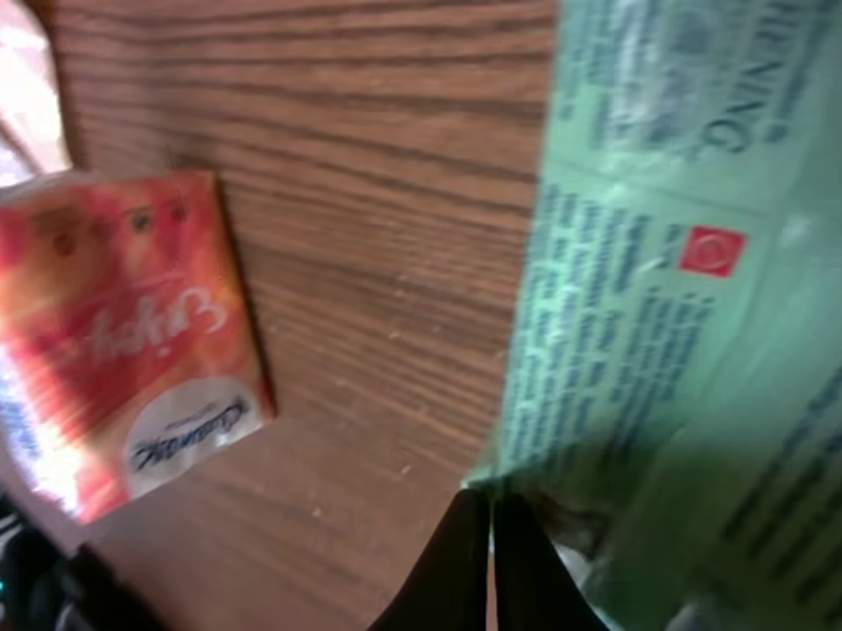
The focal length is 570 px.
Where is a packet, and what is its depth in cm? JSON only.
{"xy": [779, 437], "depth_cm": 7.3}
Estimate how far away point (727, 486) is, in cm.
7.9
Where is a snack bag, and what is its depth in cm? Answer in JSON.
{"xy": [99, 314], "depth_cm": 12.3}
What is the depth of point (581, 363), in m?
0.09
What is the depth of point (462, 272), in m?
0.10
